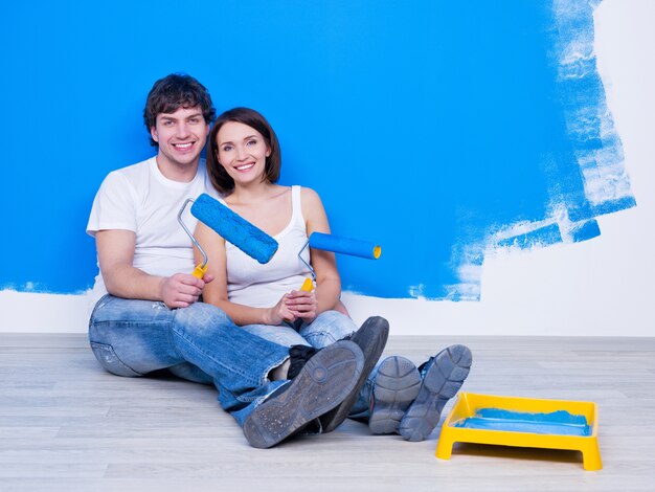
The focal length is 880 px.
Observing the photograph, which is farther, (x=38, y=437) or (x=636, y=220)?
(x=636, y=220)

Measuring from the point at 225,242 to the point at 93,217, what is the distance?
39cm

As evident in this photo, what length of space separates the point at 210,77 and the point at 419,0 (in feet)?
2.34

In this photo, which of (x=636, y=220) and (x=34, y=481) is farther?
(x=636, y=220)

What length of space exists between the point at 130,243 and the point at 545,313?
1408 millimetres

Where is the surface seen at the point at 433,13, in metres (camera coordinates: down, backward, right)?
(-0.75, -2.83, 0.34)

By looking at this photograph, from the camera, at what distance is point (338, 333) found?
6.93 ft

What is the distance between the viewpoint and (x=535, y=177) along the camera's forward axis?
9.47ft

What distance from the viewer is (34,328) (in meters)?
2.87

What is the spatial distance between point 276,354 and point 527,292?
4.40 ft

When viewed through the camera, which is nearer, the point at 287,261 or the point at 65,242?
the point at 287,261

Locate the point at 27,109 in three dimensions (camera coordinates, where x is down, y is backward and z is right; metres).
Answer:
(-0.43, -2.79, -0.95)

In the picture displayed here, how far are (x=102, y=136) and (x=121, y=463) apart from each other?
1460 mm

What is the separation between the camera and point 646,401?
82.7 inches

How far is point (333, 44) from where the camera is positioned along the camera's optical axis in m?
2.82

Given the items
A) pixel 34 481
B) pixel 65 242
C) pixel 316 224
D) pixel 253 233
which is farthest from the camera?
pixel 65 242

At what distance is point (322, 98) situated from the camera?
2.84m

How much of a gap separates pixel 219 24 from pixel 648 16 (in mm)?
1408

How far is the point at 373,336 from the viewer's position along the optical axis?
1.67 meters

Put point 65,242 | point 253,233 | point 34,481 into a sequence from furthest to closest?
point 65,242 → point 253,233 → point 34,481

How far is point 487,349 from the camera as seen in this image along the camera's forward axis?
2.75 meters

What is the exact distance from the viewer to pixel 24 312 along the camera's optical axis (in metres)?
2.86

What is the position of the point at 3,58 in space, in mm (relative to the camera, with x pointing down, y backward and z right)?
(-592, -2773, -1022)
